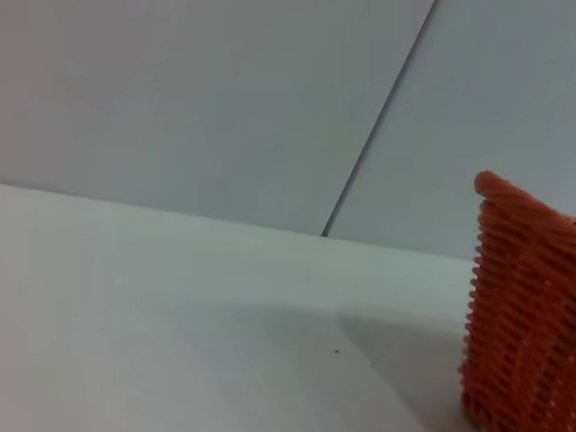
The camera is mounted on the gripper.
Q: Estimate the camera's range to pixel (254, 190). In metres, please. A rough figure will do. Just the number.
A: 0.54
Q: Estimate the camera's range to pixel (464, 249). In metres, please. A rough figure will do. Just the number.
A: 0.67
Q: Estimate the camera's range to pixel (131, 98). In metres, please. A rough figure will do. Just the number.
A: 0.46
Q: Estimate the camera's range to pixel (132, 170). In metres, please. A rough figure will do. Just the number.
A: 0.49
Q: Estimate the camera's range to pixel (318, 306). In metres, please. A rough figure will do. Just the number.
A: 0.48
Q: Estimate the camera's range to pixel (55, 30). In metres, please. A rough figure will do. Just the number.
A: 0.43
